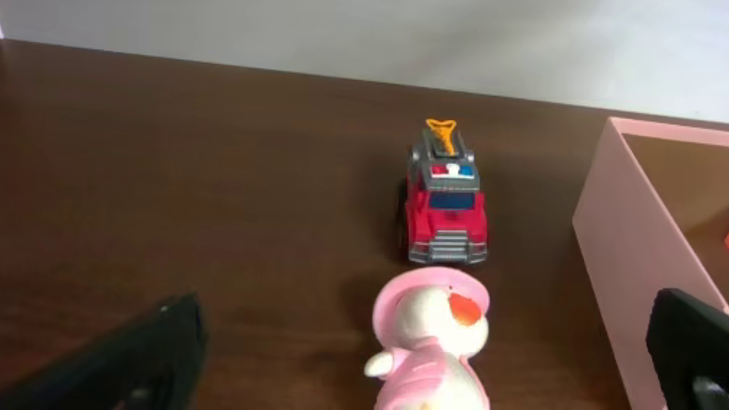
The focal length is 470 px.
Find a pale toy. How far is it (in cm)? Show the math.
Pixel: (434, 300)
Edges: (378, 338), (486, 338)
Apparent span = 486 - 378 = 108 px
Physical span ≈ 5.8 cm
Distance = focal length × physical span / apparent span = 470 × 5.8 / 108 = 25.2 cm
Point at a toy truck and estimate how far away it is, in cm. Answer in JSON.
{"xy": [444, 219], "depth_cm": 31.8}
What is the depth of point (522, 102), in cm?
62.3
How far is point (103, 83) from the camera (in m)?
0.54
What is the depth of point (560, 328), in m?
0.31
